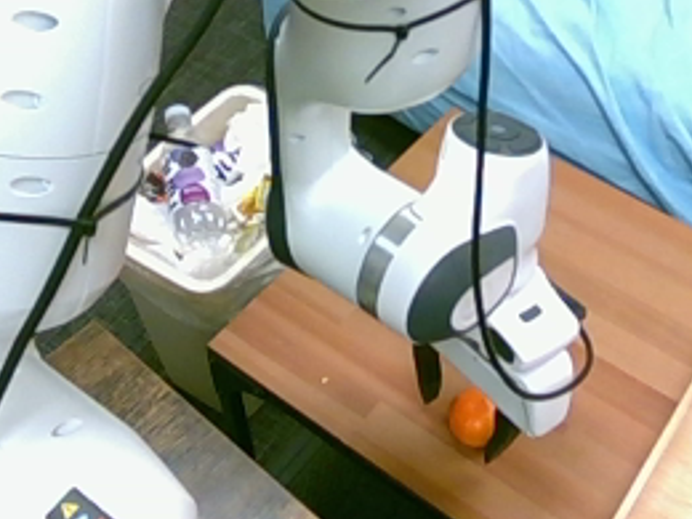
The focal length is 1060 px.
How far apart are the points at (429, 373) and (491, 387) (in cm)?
10.9
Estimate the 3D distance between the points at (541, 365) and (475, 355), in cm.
7.6
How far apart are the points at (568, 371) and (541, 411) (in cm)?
3.8
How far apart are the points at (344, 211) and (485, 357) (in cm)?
21.0
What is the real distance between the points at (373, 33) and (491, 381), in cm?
42.7
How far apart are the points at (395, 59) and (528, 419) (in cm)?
40.9
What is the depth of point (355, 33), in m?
0.561
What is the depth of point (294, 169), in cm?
74.4
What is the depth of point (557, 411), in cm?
85.8
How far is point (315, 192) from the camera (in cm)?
76.5
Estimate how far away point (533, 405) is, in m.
0.839
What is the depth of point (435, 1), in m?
0.546
